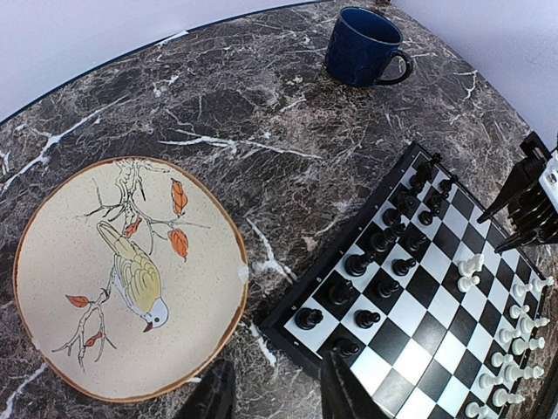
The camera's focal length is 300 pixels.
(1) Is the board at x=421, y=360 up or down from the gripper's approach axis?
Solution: Down.
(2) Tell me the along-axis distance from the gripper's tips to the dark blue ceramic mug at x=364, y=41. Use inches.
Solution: 12 in.
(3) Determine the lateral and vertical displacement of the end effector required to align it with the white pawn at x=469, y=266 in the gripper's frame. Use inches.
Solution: Right: 8 in and down: 3 in.
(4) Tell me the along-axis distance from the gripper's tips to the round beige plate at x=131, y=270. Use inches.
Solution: 5 in.
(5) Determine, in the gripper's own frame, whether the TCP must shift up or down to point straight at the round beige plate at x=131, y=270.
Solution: Down.
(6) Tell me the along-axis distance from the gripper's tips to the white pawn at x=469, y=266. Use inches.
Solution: 6 in.
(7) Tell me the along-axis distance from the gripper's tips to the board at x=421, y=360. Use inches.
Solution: 3 in.
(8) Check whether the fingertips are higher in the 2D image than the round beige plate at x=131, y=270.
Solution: No.
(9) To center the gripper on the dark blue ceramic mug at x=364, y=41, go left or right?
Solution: Right.
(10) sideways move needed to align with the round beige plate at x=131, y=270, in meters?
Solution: Left: 0.12 m.
